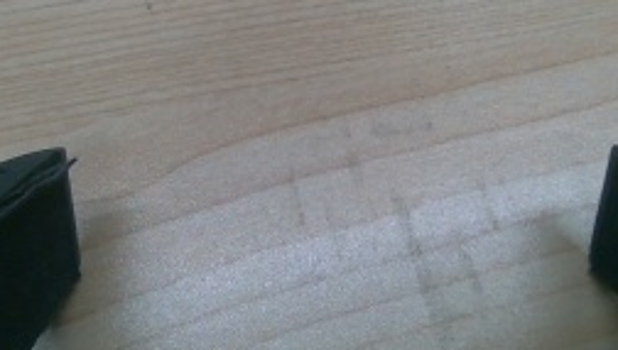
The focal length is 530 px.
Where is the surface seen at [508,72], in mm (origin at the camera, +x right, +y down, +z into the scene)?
(44, -23, 119)

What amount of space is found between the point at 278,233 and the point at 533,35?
0.245 feet

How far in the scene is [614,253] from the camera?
0.289ft

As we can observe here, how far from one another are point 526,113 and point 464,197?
2.4 cm

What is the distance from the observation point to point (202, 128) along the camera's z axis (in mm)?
111

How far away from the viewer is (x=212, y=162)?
108 mm

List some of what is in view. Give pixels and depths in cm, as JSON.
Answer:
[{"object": "bare table", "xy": [248, 28], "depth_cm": 12.0}]

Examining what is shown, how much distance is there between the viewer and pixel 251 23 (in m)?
0.121

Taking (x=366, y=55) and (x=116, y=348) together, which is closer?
(x=116, y=348)

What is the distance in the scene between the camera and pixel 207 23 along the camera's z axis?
12.0cm

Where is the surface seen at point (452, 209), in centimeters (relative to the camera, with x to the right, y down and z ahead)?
(2.8, 0.7, 10.7)

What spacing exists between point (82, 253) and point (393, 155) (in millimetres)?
64

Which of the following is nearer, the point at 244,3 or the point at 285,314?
the point at 285,314

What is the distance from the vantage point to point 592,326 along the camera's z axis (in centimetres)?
10.1

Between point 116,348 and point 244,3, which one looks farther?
point 244,3

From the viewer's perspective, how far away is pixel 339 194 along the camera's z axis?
0.352 feet

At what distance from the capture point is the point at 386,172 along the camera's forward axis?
10.9 cm

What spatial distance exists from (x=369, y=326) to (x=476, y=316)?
2.0 cm
